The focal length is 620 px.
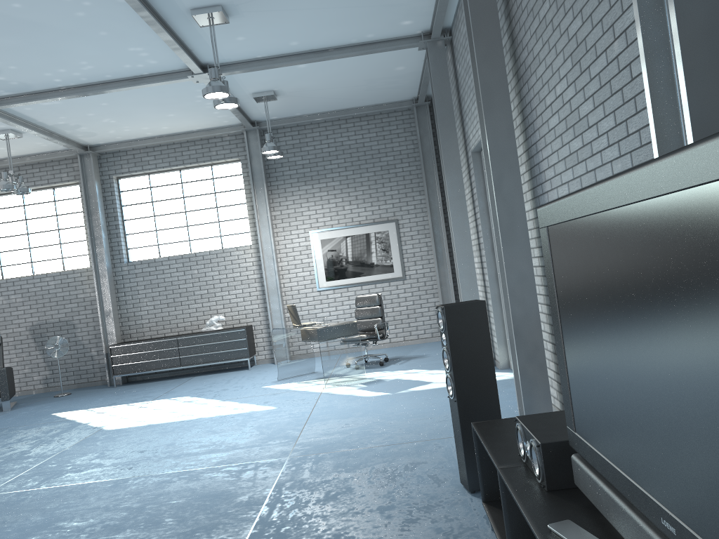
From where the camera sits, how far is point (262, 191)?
1027 cm

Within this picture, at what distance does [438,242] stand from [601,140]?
705 cm

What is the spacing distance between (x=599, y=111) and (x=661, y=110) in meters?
1.27

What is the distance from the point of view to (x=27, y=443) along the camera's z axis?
21.3 ft

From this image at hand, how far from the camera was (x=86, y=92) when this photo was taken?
295 inches

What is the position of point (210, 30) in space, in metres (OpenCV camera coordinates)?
(-1.45, -2.33, 6.07)

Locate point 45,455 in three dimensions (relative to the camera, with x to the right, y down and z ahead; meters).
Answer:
(-2.94, 1.73, 5.82)

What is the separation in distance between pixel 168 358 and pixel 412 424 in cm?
600

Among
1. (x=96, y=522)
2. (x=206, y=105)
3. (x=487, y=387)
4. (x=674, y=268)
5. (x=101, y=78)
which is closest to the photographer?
(x=674, y=268)

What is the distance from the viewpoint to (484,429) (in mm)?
2868

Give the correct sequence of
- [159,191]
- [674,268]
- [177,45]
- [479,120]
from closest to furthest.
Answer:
[674,268]
[479,120]
[177,45]
[159,191]

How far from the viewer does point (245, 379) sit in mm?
8980

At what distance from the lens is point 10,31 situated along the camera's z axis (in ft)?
19.3

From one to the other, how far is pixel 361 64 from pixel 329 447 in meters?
5.29

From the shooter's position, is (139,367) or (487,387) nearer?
(487,387)

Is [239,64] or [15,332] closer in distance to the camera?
[239,64]

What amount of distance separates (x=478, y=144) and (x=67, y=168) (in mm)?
7406

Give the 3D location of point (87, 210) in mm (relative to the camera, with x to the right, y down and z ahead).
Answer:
(-4512, -984, 10326)

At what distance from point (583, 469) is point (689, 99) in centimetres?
107

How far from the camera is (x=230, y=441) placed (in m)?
5.36

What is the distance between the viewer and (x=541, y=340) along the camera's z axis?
444 centimetres

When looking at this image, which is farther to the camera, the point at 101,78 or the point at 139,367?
the point at 139,367

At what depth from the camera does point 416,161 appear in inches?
409
